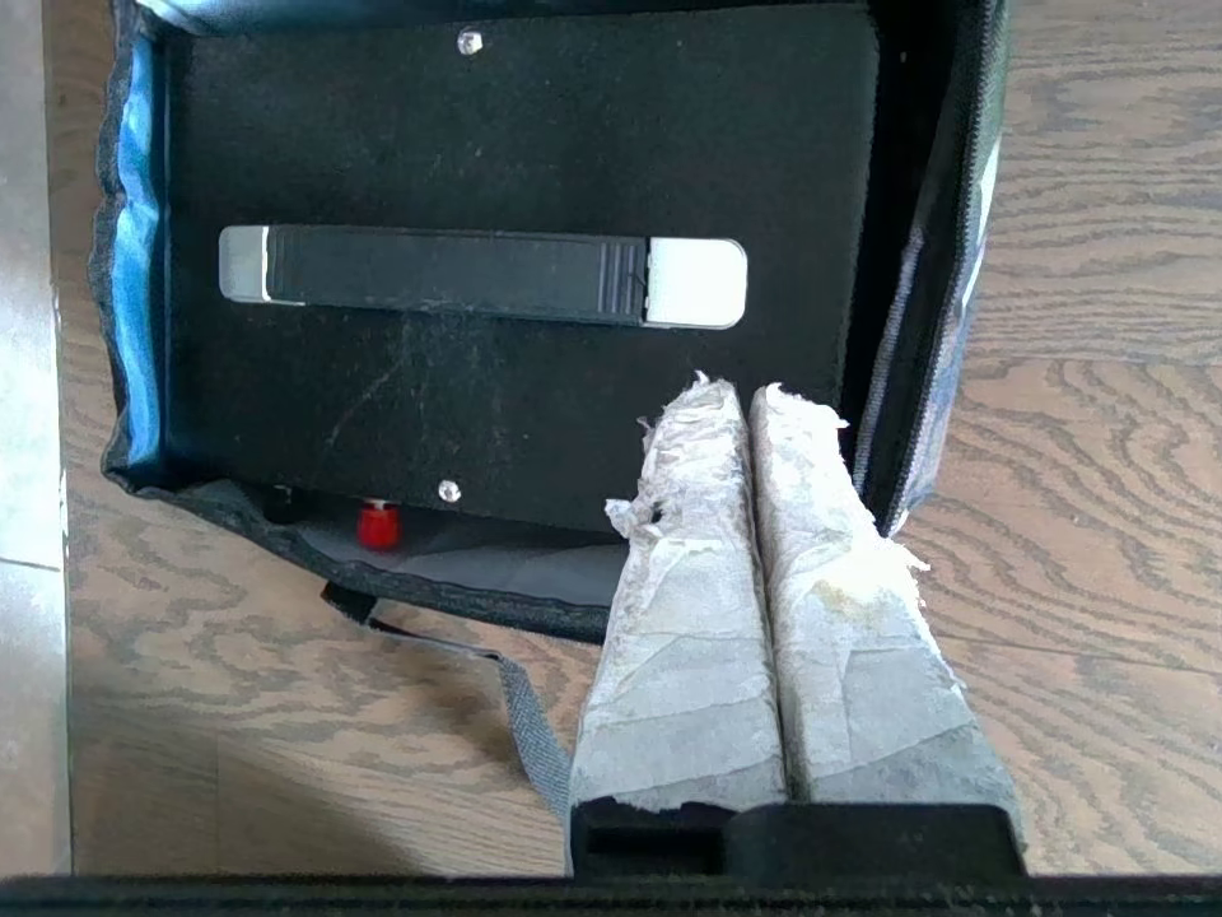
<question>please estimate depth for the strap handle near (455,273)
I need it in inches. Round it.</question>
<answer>It's about 10 inches away.</answer>
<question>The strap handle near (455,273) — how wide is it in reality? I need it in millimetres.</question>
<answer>Approximately 25 millimetres.</answer>
